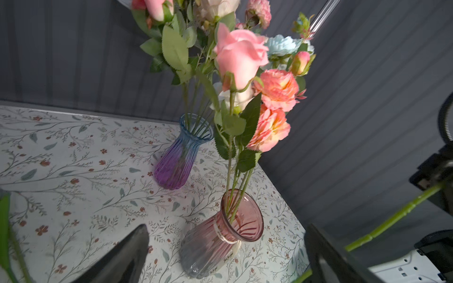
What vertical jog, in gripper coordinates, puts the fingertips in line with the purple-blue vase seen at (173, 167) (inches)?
Move the gripper 6.7 in down.
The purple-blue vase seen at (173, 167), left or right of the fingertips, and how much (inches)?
Around 5.6 in left.
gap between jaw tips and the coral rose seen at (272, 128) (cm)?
Estimated at 17.9 cm.
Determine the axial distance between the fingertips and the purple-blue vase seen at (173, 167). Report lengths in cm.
Estimated 30.7 cm.
